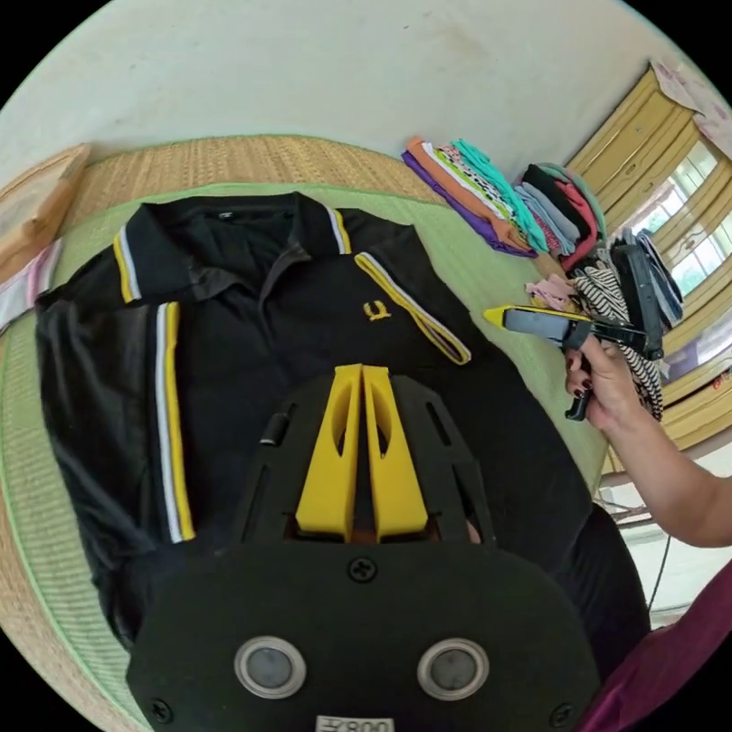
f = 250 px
How far does the surface at (x=306, y=528) lie from the point of view of this shot? Round it. Don't use digits.
Answer:
six centimetres
How far does the surface at (x=499, y=339) lie from the point of view of this shot? Round it. Don't use digits.
Answer:
forty-six centimetres
How far does the surface at (x=181, y=425) lie from the point of view of this shot? Round it. Don't use digits.
Answer:
nineteen centimetres
How far does the surface at (x=558, y=467) lie from the point of view of this shot? Round it. Don't use digits.
Answer:
thirty-five centimetres
How far does the surface at (x=295, y=221) lie from the point of view of this shot? Round it. Don't use digits.
Answer:
thirty-six centimetres
How far does the surface at (x=223, y=166) lie from the point of view of this shot? Round it. Don't use digits.
Answer:
thirty-nine centimetres
Compute the depth of the surface at (x=414, y=505) in camera coordinates. Round it. Don't use digits.
Answer:
six centimetres
